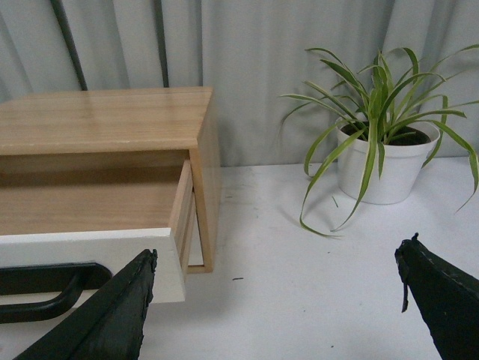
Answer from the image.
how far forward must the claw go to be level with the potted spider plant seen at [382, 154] 36.0 cm
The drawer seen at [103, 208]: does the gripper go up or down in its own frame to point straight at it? Down
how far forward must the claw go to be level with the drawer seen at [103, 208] 23.7 cm
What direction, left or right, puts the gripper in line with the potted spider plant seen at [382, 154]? Right
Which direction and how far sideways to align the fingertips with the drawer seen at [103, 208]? 18.3 cm left
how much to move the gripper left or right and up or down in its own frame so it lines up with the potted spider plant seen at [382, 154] 21.8 cm right, then 12.7 cm down
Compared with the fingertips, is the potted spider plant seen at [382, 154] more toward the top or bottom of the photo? Top
